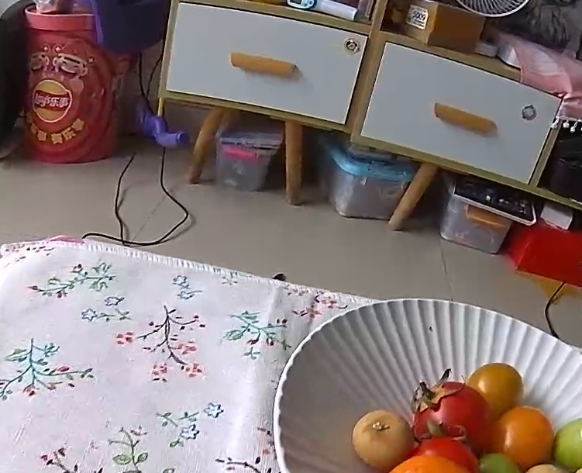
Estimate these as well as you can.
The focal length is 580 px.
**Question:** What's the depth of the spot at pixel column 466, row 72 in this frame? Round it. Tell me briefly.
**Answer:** The range from the camera to the spot at pixel column 466, row 72 is 39in.

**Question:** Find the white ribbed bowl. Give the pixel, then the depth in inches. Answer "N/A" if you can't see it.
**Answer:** column 341, row 364, 10in

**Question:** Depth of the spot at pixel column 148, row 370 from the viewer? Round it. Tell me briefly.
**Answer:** The spot at pixel column 148, row 370 has a depth from the camera of 11in.

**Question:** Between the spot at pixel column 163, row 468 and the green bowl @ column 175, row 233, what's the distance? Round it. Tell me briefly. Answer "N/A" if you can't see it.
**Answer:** N/A

